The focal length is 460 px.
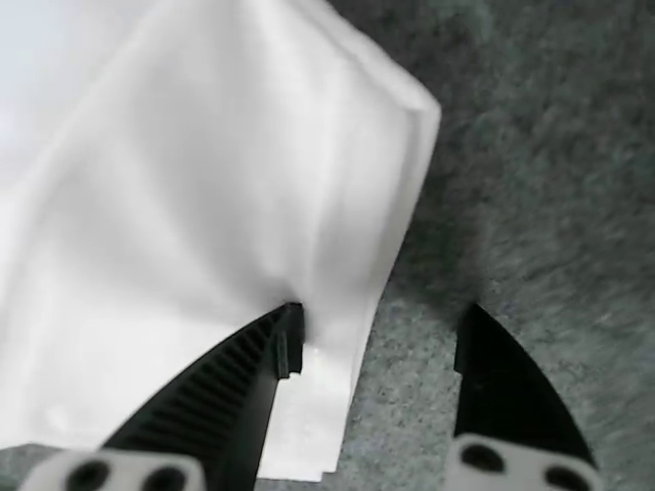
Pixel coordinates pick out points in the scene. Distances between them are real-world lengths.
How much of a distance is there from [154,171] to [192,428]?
5.7 centimetres

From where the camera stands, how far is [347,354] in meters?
0.126

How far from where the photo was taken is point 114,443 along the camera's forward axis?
79 millimetres

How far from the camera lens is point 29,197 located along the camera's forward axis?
0.366 ft

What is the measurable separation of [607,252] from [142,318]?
0.117 m

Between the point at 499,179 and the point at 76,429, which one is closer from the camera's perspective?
the point at 499,179

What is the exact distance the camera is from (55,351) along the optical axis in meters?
0.129

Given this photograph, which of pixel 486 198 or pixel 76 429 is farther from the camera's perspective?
pixel 76 429

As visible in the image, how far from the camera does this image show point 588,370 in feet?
0.408

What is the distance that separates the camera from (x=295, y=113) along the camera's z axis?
0.329 ft

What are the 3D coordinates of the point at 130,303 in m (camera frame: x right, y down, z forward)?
(-0.049, 0.016, 0.122)

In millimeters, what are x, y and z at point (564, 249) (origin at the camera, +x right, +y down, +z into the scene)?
(59, 2, 111)

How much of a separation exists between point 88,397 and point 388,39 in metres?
0.125

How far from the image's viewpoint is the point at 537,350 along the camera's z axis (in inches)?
4.84

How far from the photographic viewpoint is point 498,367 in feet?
0.314

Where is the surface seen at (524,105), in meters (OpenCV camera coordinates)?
(0.044, -0.028, 0.098)

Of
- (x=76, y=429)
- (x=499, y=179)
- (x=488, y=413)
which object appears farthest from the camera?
(x=76, y=429)

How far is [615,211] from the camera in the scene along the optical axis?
10.6 cm

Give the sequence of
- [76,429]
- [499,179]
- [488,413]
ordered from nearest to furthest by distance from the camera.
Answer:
[488,413] < [499,179] < [76,429]

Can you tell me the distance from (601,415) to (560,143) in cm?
8.0

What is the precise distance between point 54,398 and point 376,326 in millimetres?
96

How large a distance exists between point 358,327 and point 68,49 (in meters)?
0.093
